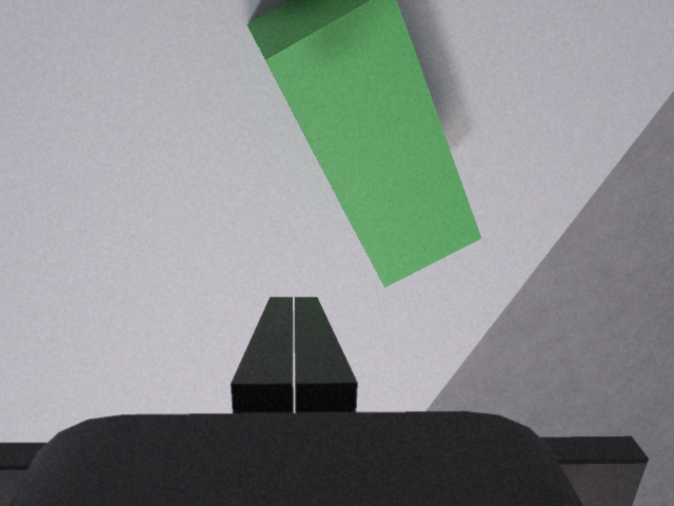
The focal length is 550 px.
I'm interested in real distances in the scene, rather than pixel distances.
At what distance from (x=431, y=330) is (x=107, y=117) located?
0.266 meters

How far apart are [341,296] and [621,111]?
0.689 feet

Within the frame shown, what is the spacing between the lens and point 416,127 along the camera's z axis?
24.3 cm

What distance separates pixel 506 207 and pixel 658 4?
0.453ft

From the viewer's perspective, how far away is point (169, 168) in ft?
1.000

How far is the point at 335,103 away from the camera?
9.01 inches

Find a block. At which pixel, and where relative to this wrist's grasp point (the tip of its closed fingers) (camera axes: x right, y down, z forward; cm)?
[371,128], offset (2.6, -6.9, 9.1)

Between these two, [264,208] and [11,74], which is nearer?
[11,74]

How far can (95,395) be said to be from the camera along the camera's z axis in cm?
37.7

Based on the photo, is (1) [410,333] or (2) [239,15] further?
(1) [410,333]

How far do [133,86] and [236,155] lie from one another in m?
0.065

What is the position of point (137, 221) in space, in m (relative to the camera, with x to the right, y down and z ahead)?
(-0.117, -0.018, 0.317)

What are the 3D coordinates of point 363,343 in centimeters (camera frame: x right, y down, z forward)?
(1.9, 6.6, 40.9)

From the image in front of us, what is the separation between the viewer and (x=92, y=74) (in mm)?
270

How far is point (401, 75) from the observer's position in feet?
0.753

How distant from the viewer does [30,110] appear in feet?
0.891

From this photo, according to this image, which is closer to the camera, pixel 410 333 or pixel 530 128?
pixel 530 128

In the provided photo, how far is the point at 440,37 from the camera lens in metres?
0.304
